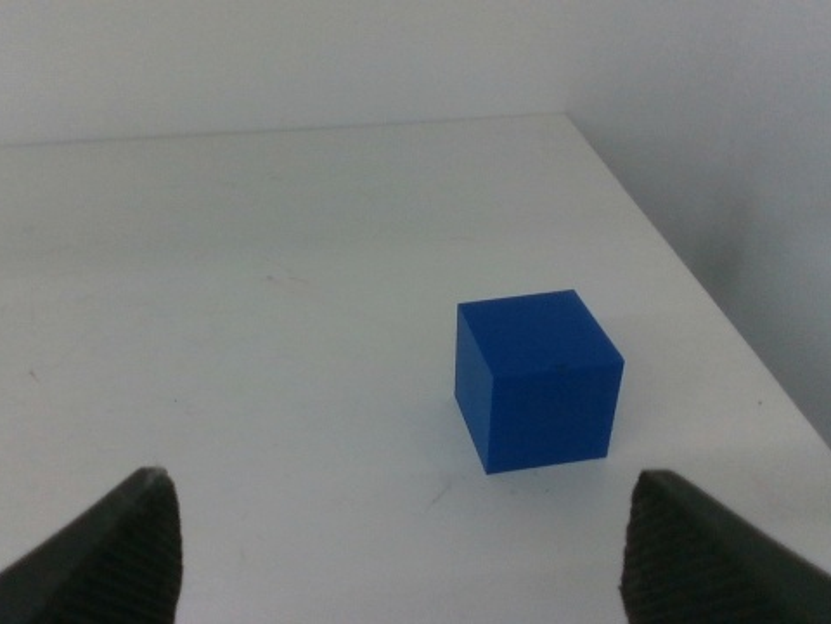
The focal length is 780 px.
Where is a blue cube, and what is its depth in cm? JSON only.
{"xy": [541, 380], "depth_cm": 28.9}
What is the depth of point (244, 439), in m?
0.335
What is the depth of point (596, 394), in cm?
29.7
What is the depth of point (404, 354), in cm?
38.0
